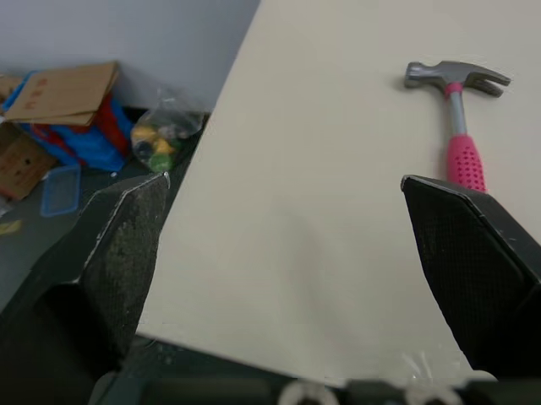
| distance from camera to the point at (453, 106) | 9.9 inches |
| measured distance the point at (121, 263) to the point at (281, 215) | 6.6 inches |
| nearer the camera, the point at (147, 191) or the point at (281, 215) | the point at (147, 191) |
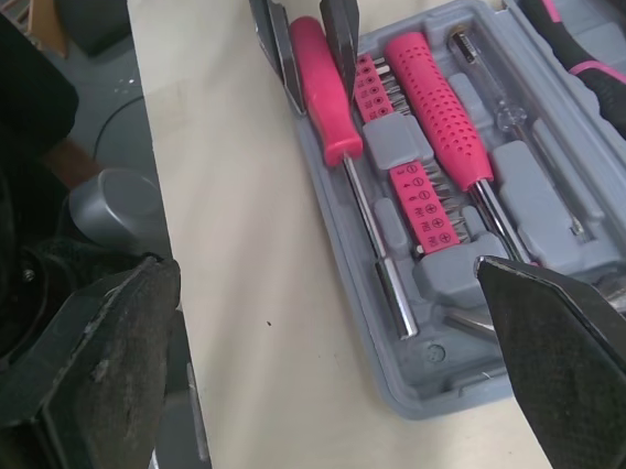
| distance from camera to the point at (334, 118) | 8.1 inches |
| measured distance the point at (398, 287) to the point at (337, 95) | 3.9 inches |
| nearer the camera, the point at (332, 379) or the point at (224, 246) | the point at (332, 379) |
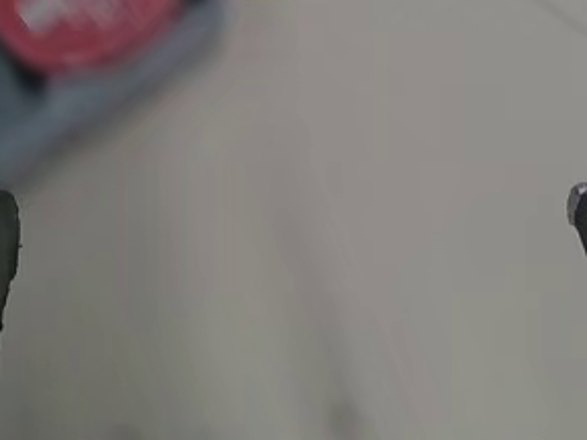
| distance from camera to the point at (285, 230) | 8.8 inches |
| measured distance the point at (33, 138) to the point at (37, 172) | 0.6 inches |
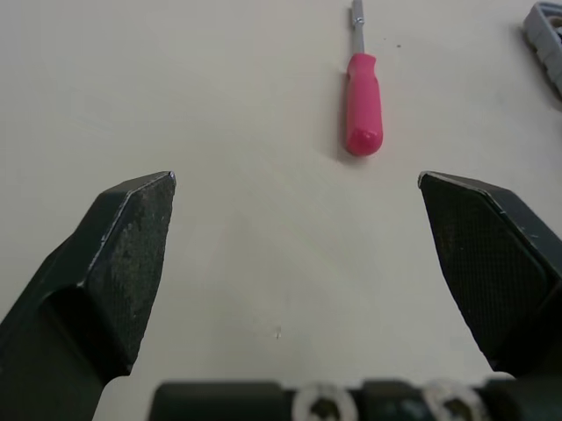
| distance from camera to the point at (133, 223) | 2.7 inches |
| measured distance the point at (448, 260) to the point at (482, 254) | 0.6 inches |
